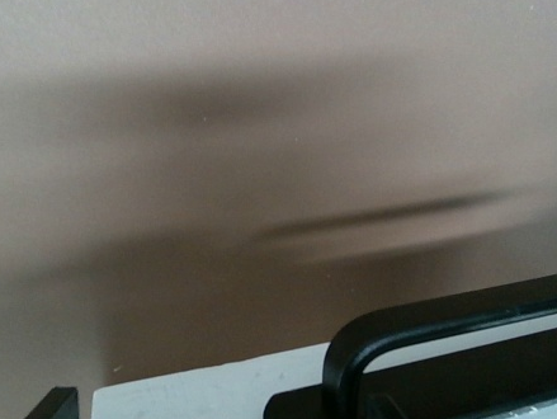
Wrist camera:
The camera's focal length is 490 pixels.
I'd like the distance from the camera to the spot at column 481, row 252. [mm]

Approximately 362 mm

Is the spot at column 396, row 302 or is the spot at column 45, row 404 the farther one from the camera?

The spot at column 396, row 302

Give a pixel on a handle, and its distance along the optical axis in mm.

column 481, row 315, 161 mm

